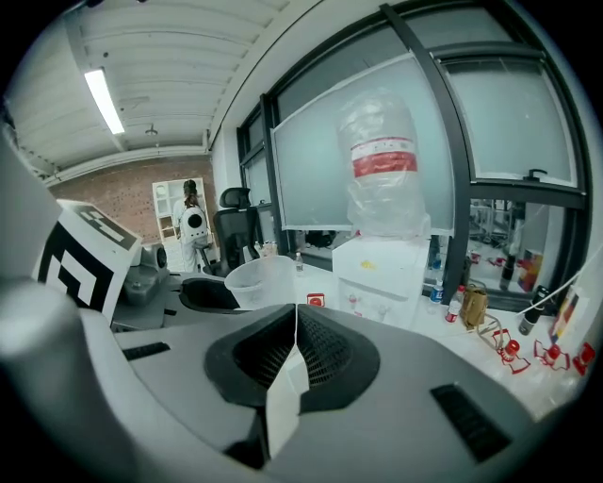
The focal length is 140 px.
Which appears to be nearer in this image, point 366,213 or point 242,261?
point 366,213

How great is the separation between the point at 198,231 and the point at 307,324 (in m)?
1.955

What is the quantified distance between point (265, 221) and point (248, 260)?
1.095 m

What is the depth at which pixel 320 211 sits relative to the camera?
130.3 centimetres

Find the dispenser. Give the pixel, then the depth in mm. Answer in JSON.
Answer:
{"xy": [385, 270], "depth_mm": 361}

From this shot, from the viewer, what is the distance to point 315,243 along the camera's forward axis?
1.606m

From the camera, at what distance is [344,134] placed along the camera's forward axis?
0.399 m

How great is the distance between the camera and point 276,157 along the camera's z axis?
1574 mm

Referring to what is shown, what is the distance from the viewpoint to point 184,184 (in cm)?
161.0

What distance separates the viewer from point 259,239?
2495 mm

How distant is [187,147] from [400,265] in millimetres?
3647

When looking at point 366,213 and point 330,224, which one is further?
point 330,224

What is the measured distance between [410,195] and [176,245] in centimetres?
298.3

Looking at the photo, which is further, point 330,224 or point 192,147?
point 192,147

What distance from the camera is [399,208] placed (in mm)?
357

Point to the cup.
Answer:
(257, 282)

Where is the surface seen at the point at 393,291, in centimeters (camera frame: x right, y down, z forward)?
(27.0, 15.7, 35.2)

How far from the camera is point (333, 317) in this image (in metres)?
0.083

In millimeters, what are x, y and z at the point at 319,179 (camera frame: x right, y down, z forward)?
(181, -518, 1220)
